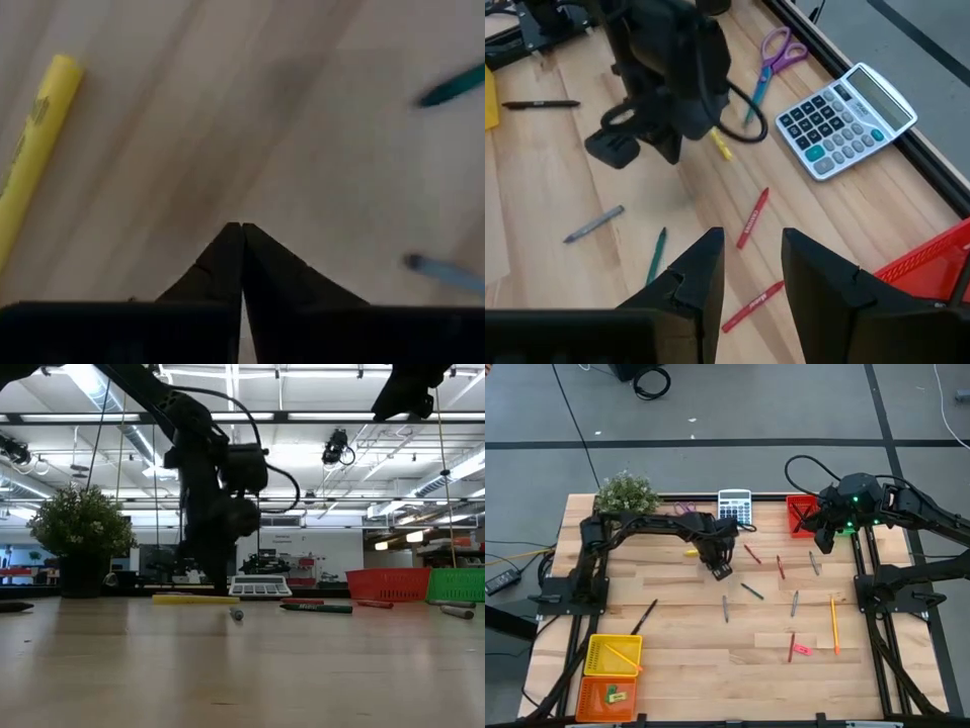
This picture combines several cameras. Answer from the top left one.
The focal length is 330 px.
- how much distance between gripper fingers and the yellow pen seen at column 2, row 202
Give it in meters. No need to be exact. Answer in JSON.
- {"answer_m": 0.08}
